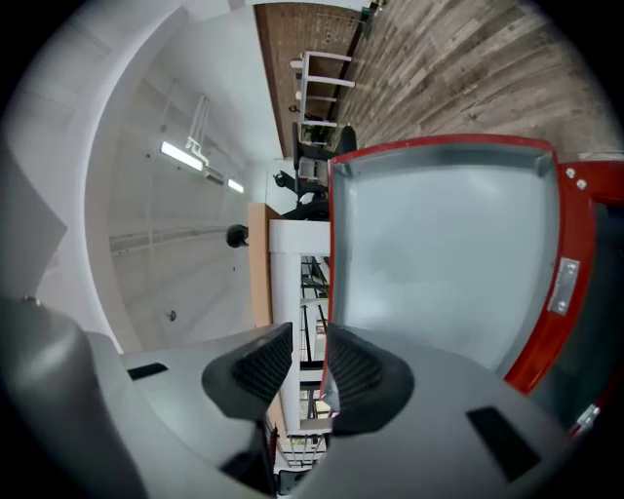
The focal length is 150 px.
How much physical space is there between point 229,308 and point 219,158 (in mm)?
5197

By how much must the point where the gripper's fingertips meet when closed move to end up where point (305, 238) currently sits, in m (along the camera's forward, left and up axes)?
(0.120, 0.001, 0.075)

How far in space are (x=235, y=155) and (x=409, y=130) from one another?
5555mm

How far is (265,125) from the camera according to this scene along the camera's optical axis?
3.085 m

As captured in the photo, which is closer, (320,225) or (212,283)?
(320,225)

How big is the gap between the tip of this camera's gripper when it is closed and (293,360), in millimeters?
227

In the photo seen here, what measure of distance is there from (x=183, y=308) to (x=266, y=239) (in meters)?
4.200

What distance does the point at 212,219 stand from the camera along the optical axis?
4071mm

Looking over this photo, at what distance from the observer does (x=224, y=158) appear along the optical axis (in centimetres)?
362.6

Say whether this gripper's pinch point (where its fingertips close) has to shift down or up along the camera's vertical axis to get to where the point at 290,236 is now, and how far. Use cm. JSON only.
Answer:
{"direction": "up", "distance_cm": 7.8}

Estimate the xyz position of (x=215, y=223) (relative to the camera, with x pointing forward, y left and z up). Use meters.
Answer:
(4.308, 3.119, 0.952)

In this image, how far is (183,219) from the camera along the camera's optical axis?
9.317 feet

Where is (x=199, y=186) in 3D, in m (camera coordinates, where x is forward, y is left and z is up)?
(3.210, 2.997, 1.775)

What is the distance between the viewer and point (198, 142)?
2.103m

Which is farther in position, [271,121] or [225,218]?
[225,218]

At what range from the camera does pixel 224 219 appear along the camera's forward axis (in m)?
4.870

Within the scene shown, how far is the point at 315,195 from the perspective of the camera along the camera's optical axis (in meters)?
1.863

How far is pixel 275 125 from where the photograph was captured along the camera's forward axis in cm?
312.6

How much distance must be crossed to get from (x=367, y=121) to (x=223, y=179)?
3832 millimetres

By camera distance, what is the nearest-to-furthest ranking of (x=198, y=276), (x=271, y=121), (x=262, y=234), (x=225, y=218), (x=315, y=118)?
(x=262, y=234) → (x=315, y=118) → (x=271, y=121) → (x=198, y=276) → (x=225, y=218)

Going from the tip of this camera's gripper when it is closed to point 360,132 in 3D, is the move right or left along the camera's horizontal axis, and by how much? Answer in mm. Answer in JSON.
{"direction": "right", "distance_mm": 608}

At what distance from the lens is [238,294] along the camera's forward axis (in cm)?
573.3

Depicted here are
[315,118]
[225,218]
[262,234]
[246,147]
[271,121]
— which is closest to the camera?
[262,234]

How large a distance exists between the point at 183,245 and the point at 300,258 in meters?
4.030

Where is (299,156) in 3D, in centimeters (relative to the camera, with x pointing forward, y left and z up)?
(63.1, 5.4, 46.0)

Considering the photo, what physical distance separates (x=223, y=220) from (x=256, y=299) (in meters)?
5.648
